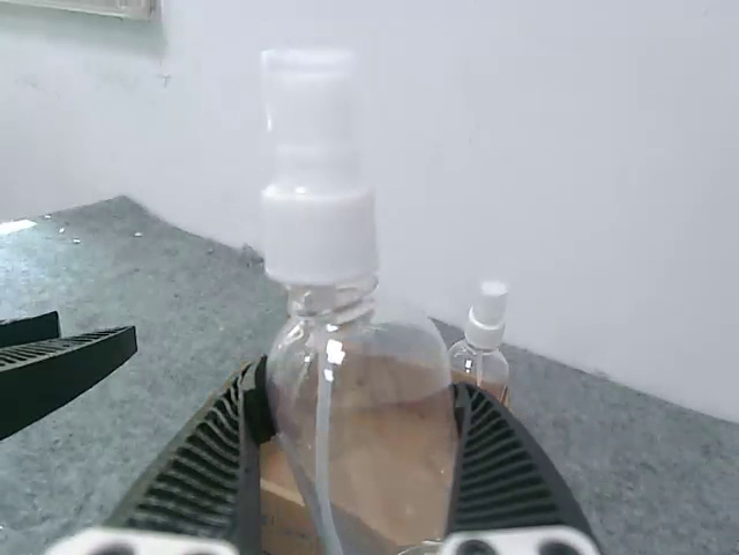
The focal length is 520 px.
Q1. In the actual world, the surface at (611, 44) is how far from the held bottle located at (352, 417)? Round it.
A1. Around 39cm

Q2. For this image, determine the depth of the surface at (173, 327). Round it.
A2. Around 48cm

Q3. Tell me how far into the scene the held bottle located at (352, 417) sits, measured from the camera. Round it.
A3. Around 11cm

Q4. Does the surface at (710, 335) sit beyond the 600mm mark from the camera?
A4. No

